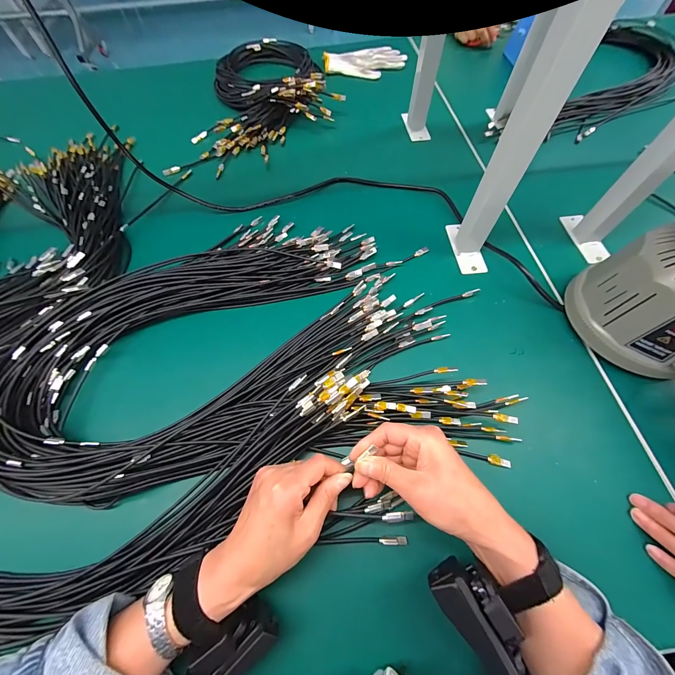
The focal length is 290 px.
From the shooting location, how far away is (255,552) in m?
0.220

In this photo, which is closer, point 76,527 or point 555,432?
point 555,432

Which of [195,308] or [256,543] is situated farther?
[195,308]

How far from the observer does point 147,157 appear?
0.625 metres

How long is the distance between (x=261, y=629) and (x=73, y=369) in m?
0.372

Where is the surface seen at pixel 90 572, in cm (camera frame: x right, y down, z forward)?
(-22.5, 21.5, 26.6)

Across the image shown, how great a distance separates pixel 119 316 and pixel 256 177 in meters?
0.355

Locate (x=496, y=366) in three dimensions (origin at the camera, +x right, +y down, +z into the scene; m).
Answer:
(0.197, 0.036, 0.362)

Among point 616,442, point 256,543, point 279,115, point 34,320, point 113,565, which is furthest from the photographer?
point 279,115

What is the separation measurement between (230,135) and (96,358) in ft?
1.640

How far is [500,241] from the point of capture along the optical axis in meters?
0.462

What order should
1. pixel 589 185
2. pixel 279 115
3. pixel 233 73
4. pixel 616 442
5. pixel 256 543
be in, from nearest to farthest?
pixel 256 543
pixel 616 442
pixel 589 185
pixel 279 115
pixel 233 73

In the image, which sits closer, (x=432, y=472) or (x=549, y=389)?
(x=432, y=472)

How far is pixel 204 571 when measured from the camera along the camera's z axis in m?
0.231

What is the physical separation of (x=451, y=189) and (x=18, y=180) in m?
0.831

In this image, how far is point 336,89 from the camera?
689mm

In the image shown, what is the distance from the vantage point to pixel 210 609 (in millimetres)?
214

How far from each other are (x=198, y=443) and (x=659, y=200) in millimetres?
788

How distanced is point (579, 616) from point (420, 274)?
1.216 ft

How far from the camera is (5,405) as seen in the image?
12.72 inches

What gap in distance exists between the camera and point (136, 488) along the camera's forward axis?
12.17 inches

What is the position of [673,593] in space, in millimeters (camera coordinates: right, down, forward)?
(300, 229, 260)

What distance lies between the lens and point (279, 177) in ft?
1.859
